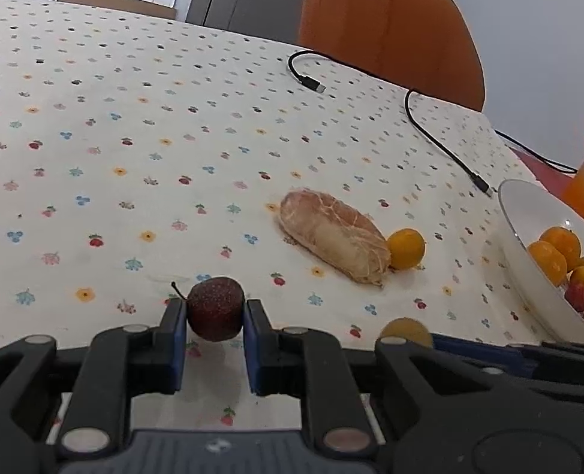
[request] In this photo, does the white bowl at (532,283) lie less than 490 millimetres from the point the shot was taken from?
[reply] yep
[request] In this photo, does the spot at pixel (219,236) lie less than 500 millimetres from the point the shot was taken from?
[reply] yep
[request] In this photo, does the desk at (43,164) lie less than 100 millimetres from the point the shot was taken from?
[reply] nope
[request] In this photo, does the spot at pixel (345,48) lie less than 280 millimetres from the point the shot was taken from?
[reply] nope
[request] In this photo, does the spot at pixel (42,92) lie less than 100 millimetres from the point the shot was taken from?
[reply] nope
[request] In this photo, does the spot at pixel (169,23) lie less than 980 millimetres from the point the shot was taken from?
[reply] yep
